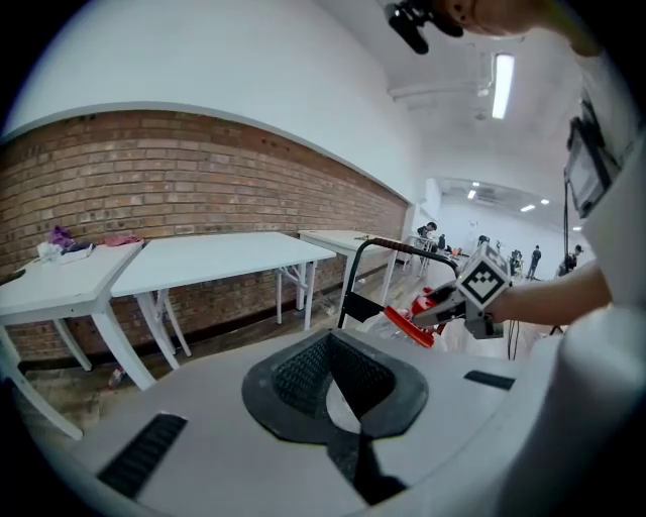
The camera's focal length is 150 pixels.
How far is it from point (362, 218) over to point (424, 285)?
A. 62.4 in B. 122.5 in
A

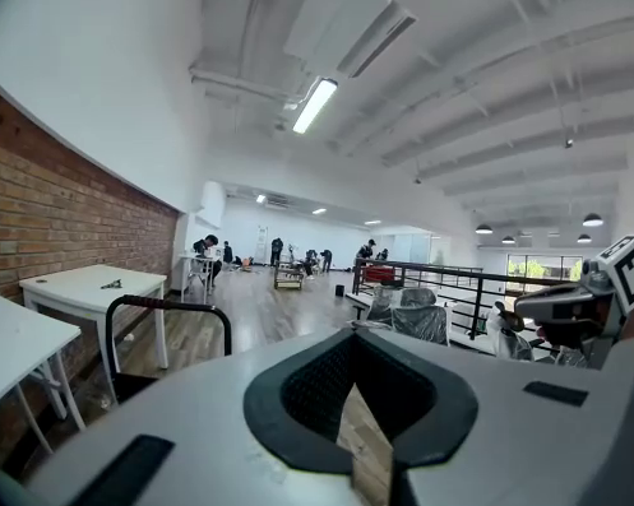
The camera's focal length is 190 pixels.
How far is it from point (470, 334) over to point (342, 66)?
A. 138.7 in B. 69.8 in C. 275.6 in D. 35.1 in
A

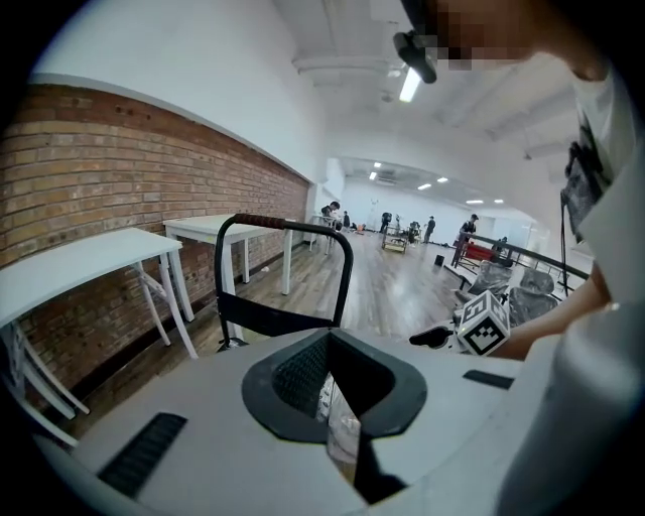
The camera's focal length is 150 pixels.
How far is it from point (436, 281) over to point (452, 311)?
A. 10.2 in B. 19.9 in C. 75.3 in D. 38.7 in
D

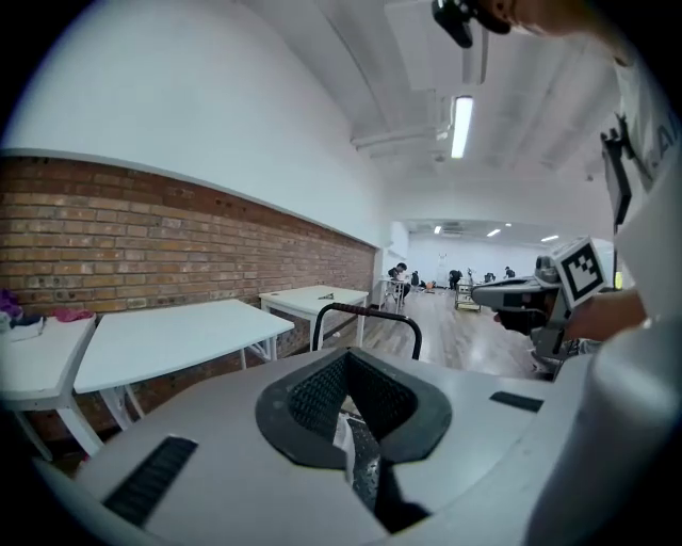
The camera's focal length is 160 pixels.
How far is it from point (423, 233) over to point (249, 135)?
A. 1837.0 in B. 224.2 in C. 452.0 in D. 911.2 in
B

